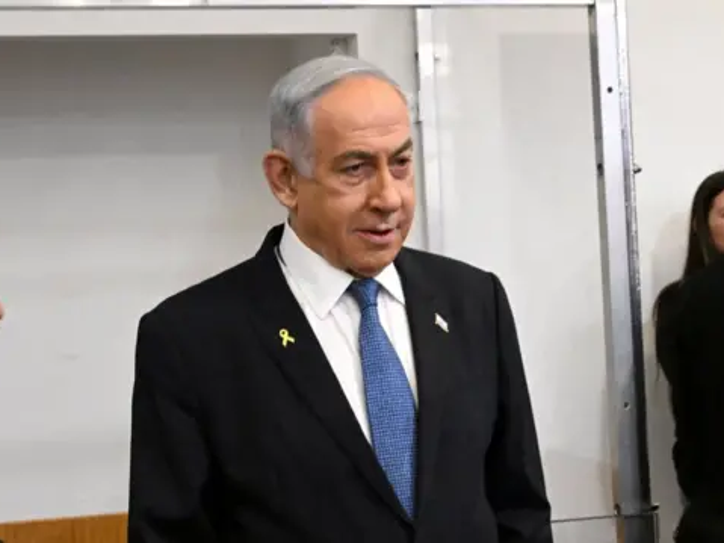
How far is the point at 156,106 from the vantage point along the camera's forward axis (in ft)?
10.1

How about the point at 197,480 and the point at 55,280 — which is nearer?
the point at 197,480

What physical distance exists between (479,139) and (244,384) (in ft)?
5.02

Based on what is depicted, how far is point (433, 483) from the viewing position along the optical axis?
1.34 meters

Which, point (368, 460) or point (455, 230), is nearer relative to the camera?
point (368, 460)

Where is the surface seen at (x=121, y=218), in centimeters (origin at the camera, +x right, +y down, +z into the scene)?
(-63, -14, 306)

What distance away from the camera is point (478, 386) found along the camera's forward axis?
143 centimetres

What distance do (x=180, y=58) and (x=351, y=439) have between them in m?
1.96

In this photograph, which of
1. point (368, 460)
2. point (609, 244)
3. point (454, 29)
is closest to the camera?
point (368, 460)

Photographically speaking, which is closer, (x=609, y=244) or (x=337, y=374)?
(x=337, y=374)

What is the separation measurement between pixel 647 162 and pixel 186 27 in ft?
3.76

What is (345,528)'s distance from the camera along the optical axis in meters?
1.31

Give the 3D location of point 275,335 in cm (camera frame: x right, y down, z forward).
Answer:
(-10, 8, 137)

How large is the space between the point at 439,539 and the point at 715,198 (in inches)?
63.5

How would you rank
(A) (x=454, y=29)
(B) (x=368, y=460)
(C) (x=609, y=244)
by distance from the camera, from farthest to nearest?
(A) (x=454, y=29), (C) (x=609, y=244), (B) (x=368, y=460)

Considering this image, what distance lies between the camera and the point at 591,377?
110 inches

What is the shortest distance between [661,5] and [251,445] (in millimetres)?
1905

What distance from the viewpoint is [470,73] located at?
2.75 metres

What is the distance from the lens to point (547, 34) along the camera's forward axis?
2766 mm

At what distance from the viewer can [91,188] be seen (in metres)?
3.05

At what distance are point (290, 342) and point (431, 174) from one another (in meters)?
1.39

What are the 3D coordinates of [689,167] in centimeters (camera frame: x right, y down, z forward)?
(81, -26, 281)

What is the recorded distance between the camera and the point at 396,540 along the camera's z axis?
1312 millimetres
